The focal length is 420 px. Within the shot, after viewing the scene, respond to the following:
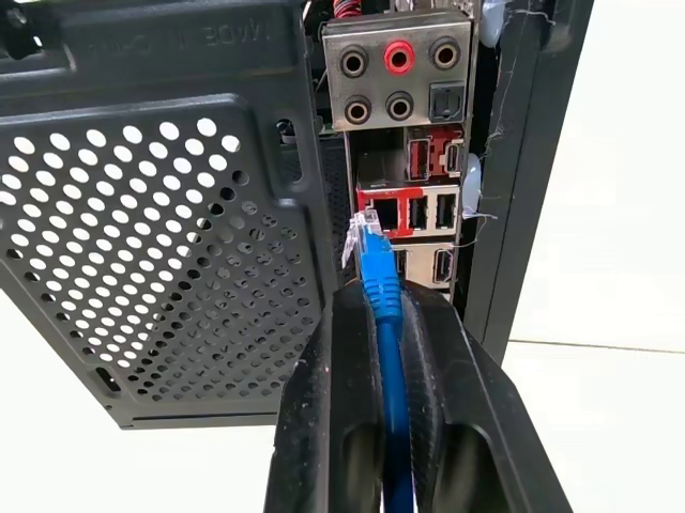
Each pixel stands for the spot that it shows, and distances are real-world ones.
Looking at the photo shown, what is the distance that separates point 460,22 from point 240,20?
0.05m

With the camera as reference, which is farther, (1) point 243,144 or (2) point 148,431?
(2) point 148,431

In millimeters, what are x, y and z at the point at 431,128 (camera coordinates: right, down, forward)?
(28, -37, 124)

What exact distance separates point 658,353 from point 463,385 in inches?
9.14

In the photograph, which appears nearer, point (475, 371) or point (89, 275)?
point (475, 371)

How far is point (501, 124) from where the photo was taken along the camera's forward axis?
4.67 inches

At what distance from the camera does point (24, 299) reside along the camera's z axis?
0.517 ft

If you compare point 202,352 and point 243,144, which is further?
point 202,352

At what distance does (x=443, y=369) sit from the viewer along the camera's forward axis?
2.53 inches

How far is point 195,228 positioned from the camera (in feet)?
0.45

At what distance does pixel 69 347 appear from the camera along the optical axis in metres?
0.17

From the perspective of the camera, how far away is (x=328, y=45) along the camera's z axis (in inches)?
4.09

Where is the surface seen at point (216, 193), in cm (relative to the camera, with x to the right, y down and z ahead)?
(-3.7, -1.9, 13.0)

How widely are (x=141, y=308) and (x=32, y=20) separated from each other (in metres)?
0.10

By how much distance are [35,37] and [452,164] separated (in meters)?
0.11

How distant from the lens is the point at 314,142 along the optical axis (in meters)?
0.12

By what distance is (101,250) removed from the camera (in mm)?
143

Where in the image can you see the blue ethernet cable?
[379,289]
